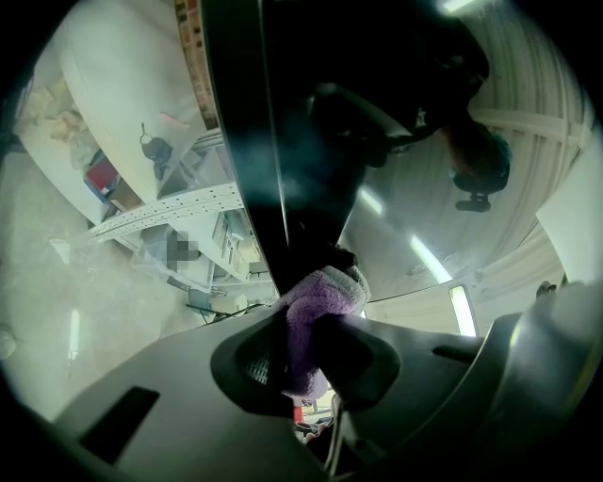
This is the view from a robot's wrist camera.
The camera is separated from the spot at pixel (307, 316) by 8.6 cm.
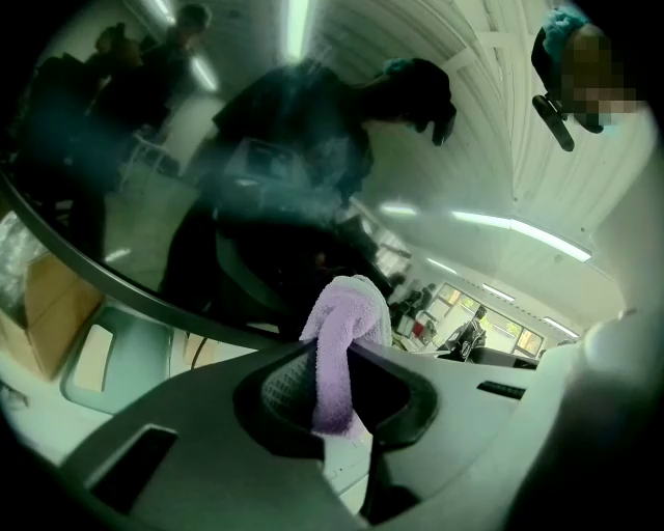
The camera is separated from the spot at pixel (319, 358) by 10.4 cm.
